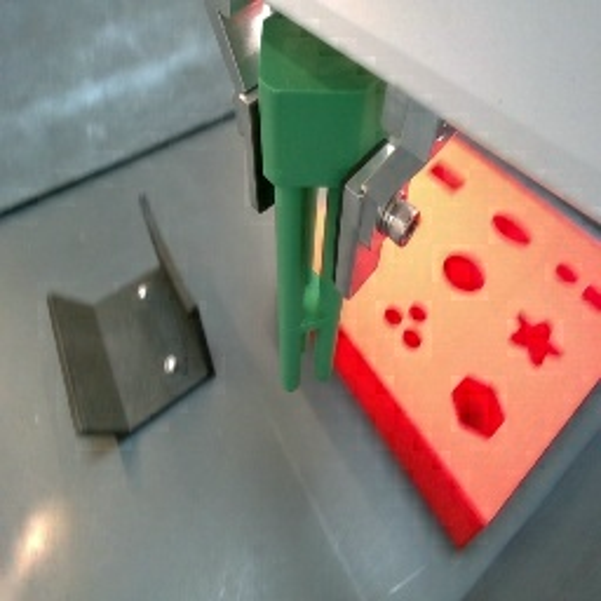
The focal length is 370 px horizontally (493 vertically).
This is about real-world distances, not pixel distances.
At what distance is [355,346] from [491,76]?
0.730 feet

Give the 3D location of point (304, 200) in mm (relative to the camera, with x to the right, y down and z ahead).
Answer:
(4, -27, 131)

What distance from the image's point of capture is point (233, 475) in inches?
11.10

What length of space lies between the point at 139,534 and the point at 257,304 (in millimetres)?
176

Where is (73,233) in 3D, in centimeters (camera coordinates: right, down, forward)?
(-25.2, -5.8, 41.7)

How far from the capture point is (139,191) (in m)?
0.451

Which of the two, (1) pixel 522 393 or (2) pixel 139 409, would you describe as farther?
(2) pixel 139 409

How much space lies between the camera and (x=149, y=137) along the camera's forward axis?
0.486 m

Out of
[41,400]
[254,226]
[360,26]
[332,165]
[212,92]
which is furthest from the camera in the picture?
[212,92]

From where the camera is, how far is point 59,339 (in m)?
0.301

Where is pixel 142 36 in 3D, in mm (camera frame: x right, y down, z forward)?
(-202, -263, 482)

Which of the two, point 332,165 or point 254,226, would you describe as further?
point 254,226

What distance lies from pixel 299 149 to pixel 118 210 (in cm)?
38.9

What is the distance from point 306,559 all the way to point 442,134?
0.770 feet

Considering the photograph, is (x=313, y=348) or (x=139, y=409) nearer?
(x=139, y=409)

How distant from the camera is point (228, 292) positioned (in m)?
0.371

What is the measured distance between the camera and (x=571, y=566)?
218mm

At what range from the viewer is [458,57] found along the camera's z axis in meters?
0.065

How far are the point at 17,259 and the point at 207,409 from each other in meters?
0.269

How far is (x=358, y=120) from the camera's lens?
0.104m

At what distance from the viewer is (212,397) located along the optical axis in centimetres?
31.4

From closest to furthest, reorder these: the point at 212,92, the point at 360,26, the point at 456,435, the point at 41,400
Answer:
the point at 360,26 < the point at 456,435 < the point at 41,400 < the point at 212,92

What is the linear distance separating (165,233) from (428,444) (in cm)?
31.8
